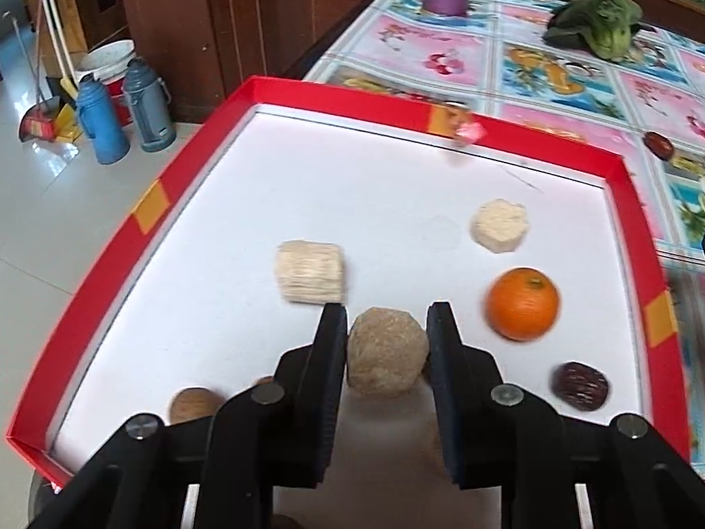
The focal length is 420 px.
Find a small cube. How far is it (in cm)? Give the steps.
Location: (498, 225)
Endpoints: (477, 211), (522, 237)
Apparent size = sqrt((522 - 477)**2 + (237 - 211)**2) = 52 px
Physical size ~ 2.7 cm
Distance = focal length * physical size / apparent size = 420 * 2.7 / 52 = 21.8 cm
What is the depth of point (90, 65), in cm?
136.5
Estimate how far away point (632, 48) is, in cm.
47.6
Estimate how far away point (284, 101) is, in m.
0.273
